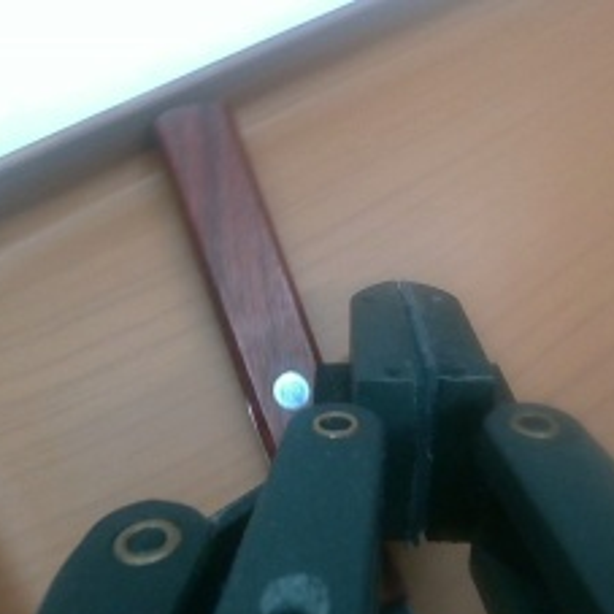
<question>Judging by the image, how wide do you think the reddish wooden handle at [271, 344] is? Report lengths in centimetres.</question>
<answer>~1.5 centimetres</answer>
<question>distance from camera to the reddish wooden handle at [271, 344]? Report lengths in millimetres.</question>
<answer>~98 millimetres</answer>
